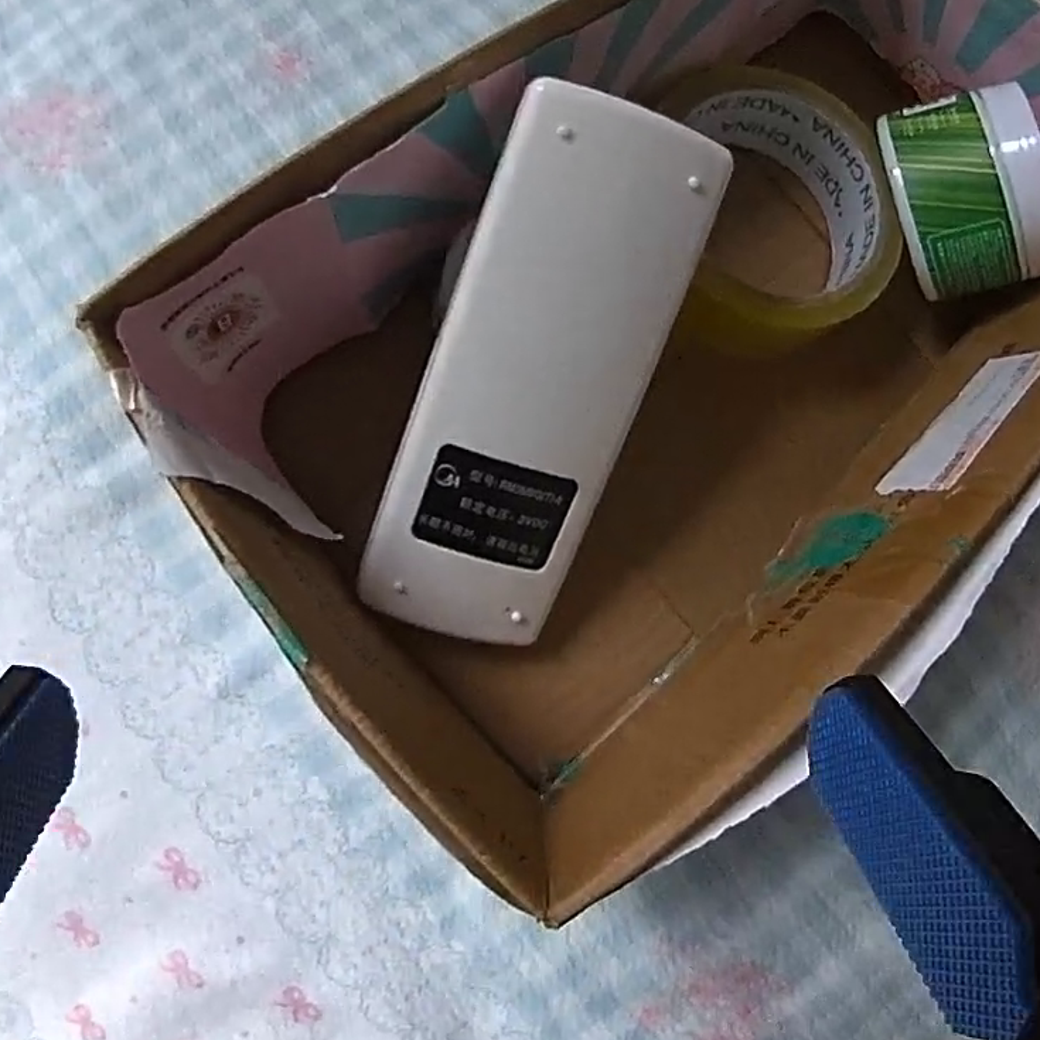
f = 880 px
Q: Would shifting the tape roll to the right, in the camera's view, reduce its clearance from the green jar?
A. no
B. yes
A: B. yes
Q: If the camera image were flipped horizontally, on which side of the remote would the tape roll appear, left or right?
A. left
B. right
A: A. left
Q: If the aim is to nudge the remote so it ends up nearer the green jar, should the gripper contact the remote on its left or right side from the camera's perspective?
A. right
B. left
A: B. left
